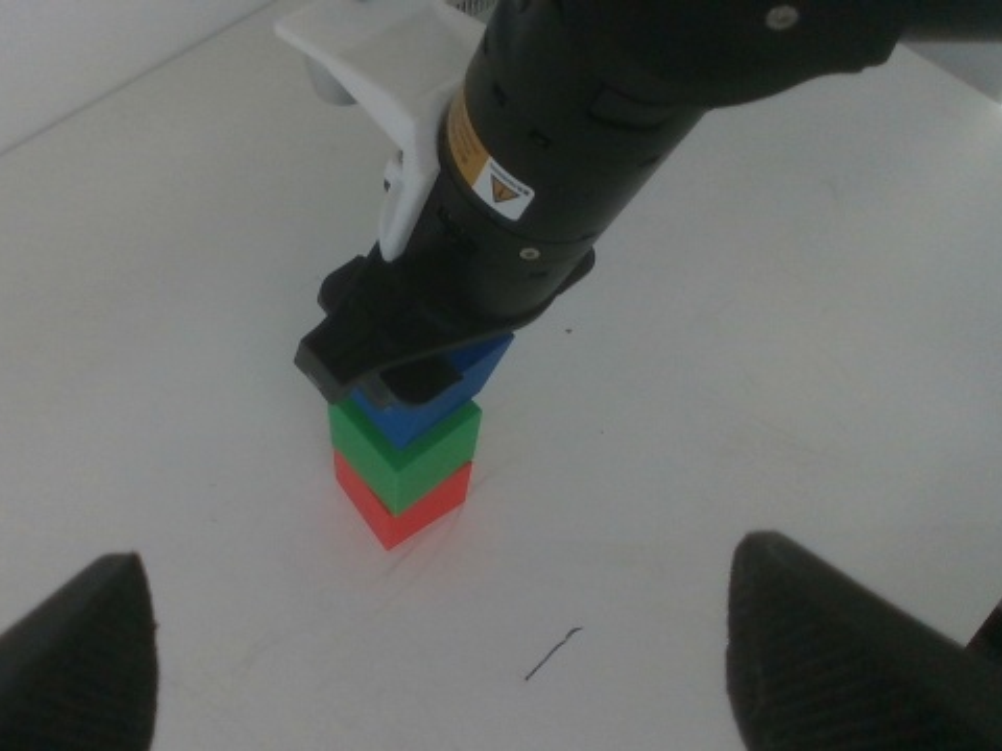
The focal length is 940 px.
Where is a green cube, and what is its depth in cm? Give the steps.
Location: (401, 472)
Endpoints: (345, 457), (470, 457)
Size in pixels = 470 - 345 = 125 px
Physical size ≈ 5.9 cm
Distance from the camera = focal length * physical size / size in pixels = 940 * 5.9 / 125 = 44.4 cm
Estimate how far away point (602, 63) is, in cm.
20.0
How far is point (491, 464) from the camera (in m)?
0.53
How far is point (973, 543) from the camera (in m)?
0.49
